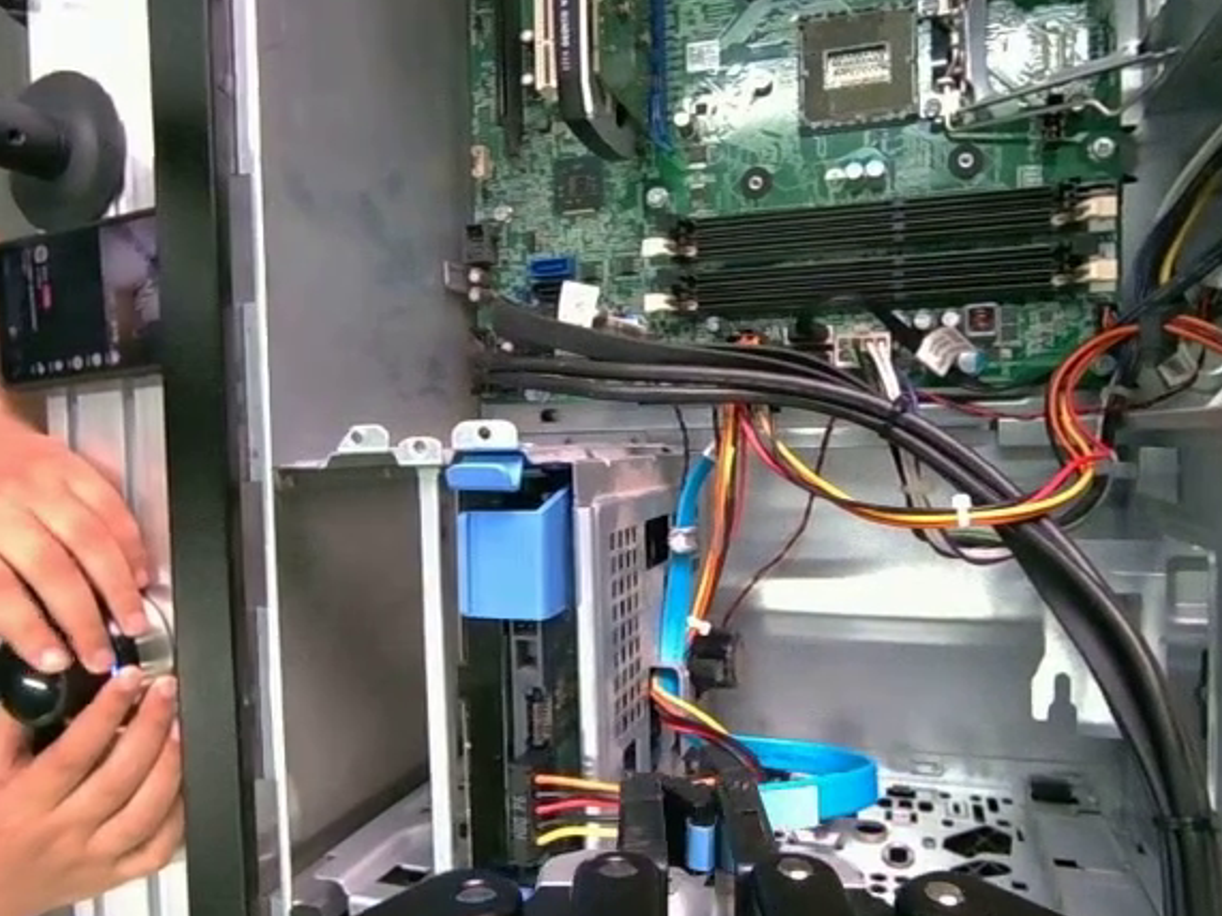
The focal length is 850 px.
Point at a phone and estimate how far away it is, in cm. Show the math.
Location: (73, 292)
Endpoints: (70, 232), (86, 377)
Span in pixels = √((86 - 70)² + (377 - 232)²) = 146 px
True span ≈ 7.5 cm
Distance = focal length × true span / span in pixels = 850 × 7.5 / 146 = 43.7 cm
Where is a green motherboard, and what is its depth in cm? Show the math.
Location: (788, 176)
Endpoints: (474, 166), (1122, 166)
Span in pixels = 1122 - 474 = 648 px
True span ≈ 24.3 cm
Distance = focal length × true span / span in pixels = 850 × 24.3 / 648 = 31.9 cm
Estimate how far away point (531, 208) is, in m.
0.349
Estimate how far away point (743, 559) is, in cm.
34.5
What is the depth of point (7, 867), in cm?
40.3
